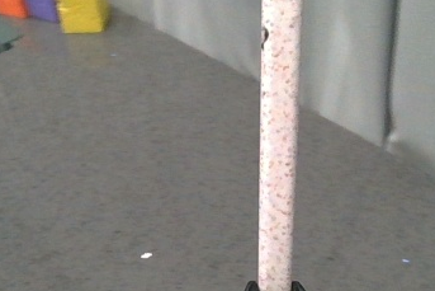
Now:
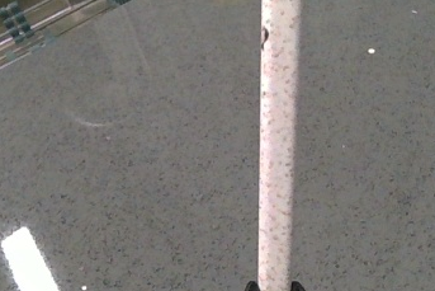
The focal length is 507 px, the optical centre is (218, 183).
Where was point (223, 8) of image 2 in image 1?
[81, 75]
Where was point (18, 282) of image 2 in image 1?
out of view
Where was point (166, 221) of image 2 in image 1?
[5, 279]
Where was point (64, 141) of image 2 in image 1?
out of view
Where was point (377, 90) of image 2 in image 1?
[204, 167]
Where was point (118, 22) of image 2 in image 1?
out of view
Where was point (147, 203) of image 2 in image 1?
out of view
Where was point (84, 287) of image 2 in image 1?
out of view
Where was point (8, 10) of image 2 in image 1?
out of view
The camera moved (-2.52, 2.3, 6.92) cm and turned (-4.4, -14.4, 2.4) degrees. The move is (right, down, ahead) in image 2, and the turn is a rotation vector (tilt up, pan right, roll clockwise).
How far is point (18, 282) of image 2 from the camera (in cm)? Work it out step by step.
Match in image 1: out of view, so can't triangulate
Depth ≈ 39.9 cm
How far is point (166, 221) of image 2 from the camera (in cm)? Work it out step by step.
Match in image 1: (5, 279)
Lens distortion: small
Without the rotation = (5, 279) rotated by (4.4, 14.4, -2.4) degrees = (148, 240)
Shift in y = 240 - 221 = 19 px
Pixels from centre = 240 - 183 = 57 px
Depth = (focal length · move down - pixels from centre · move ahead) / shift = (507 · 2.3 - 57 · 6.92) / 19 = (1166.1 - 394.44) / 19 = 771.66 / 19 = 40.6 cm
